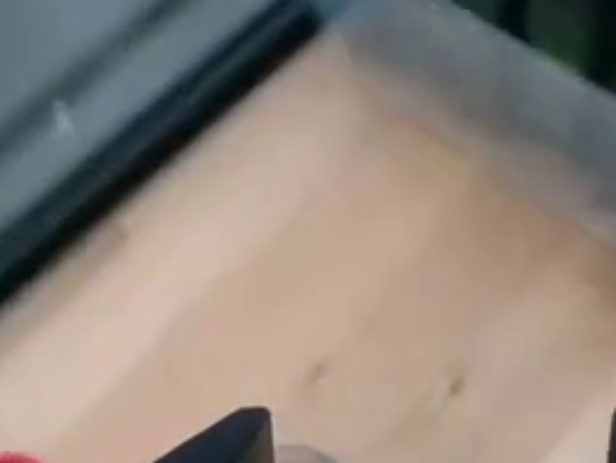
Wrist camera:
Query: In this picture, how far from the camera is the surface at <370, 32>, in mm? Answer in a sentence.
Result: That's 305mm.
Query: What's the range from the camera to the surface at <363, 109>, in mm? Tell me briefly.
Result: Estimated at 349mm.
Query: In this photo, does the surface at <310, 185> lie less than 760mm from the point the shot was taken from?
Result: yes
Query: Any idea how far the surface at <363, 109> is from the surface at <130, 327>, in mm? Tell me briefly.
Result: Straight line: 137mm.
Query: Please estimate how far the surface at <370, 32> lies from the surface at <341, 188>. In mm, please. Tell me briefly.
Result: Approximately 63mm.
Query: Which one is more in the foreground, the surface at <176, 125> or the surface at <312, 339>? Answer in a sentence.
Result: The surface at <312, 339> is the nearer one.
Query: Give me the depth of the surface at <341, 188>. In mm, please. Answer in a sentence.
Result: That's 329mm.
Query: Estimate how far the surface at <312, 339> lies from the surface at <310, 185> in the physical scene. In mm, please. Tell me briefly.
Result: Somewhere around 73mm.
